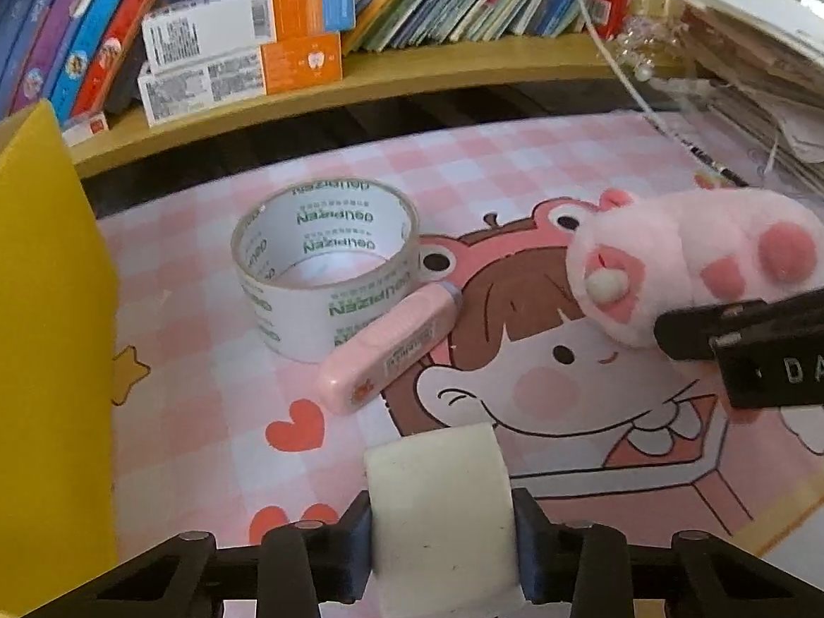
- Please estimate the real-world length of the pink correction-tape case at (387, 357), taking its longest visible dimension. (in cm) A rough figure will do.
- Around 7 cm, longest side.
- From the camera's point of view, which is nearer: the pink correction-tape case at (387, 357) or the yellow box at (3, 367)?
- Looks like the yellow box.
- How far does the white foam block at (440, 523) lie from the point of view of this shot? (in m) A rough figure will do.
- Around 0.13 m.
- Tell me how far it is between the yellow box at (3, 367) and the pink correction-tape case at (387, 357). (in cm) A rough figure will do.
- Around 14 cm, point to point.
